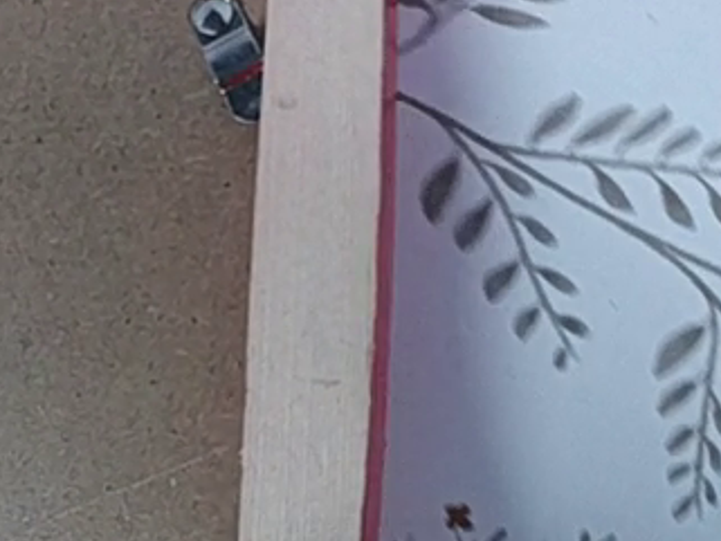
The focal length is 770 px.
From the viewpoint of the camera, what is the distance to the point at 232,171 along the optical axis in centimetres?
10.7

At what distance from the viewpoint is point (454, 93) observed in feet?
0.372

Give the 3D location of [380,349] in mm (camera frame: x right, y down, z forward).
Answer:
(3, 10, 99)

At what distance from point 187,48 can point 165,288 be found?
0.120 feet

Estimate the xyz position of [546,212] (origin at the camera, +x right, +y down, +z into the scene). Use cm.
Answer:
(2.7, -0.8, 11.0)

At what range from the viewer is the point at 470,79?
11.3 centimetres

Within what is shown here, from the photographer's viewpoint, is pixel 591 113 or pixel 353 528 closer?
pixel 353 528

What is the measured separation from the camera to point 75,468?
103 mm

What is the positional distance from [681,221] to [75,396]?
9.2 centimetres

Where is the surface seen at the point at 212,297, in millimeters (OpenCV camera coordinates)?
(-20, 4, 105)

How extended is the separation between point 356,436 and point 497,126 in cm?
5.1

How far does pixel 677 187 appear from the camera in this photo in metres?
0.107

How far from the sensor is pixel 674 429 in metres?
0.104

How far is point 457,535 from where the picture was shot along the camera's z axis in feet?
0.349

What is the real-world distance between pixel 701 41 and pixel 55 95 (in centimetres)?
10.2

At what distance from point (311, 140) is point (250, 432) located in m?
0.037

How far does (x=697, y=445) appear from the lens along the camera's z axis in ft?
0.338

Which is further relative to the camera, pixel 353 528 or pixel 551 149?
pixel 551 149

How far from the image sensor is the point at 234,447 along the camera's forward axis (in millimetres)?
101
